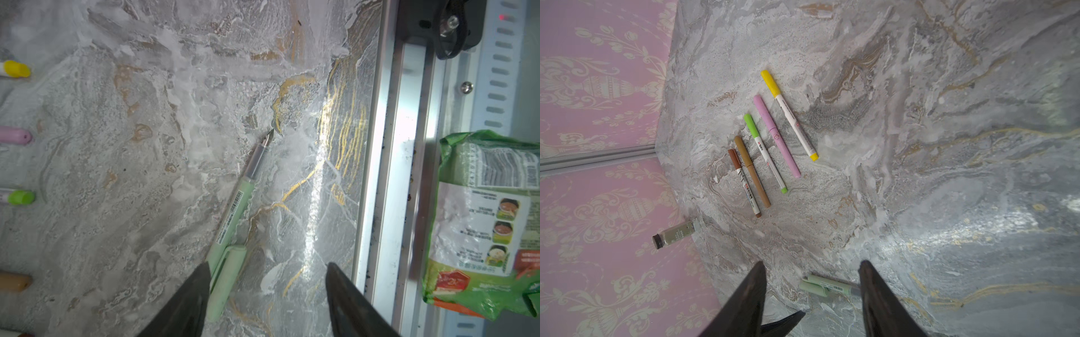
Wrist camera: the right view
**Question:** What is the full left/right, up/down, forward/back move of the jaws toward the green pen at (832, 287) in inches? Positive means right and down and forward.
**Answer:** +1.3, +7.6, +4.4

